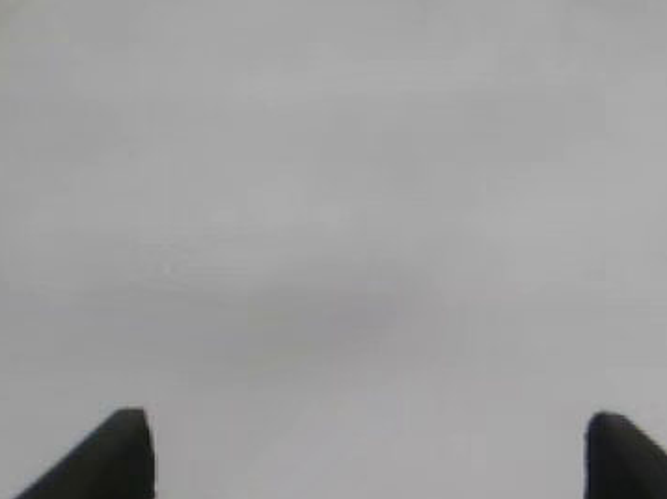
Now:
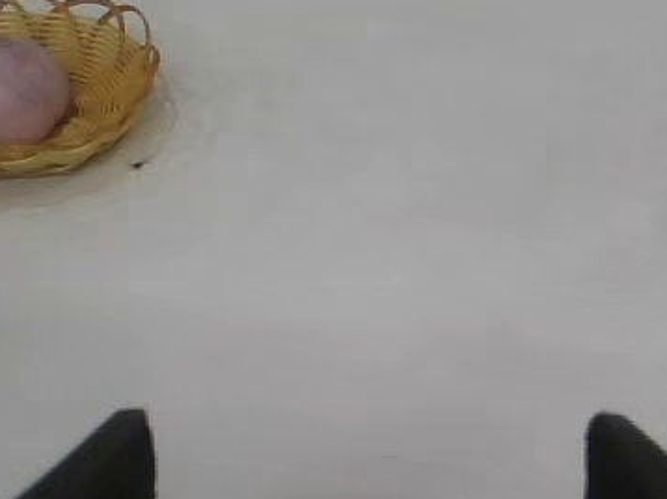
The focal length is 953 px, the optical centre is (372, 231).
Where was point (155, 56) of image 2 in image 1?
out of view
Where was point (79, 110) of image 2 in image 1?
out of view
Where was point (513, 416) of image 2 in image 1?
[416, 251]
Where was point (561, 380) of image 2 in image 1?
[465, 206]
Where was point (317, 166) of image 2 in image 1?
out of view
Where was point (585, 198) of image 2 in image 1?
out of view
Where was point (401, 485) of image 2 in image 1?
[305, 341]
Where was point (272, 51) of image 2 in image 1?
out of view
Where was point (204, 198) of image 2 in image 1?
[46, 38]
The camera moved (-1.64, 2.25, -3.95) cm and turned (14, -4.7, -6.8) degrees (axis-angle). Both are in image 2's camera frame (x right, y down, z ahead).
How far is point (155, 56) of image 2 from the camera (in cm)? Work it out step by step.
In image 1: out of view, so can't triangulate
Depth by eye: about 48.5 cm
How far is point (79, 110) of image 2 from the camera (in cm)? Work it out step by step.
In image 1: out of view, so can't triangulate
Depth by eye: about 49.2 cm
